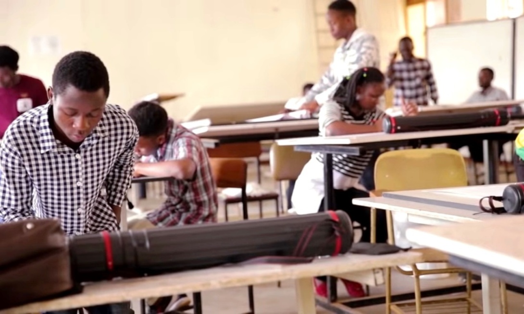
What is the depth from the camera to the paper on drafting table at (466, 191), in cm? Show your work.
Edges: (423, 191), (507, 185)
True size parallel to the image plane: about 24.8 cm
Size in pixels = sqrt((507 - 423)^2 + (191 - 185)^2) = 84 px
Focal length: about 780 px
Distance = focal length * true size / size in pixels = 780 * 24.8 / 84 = 230.3 cm
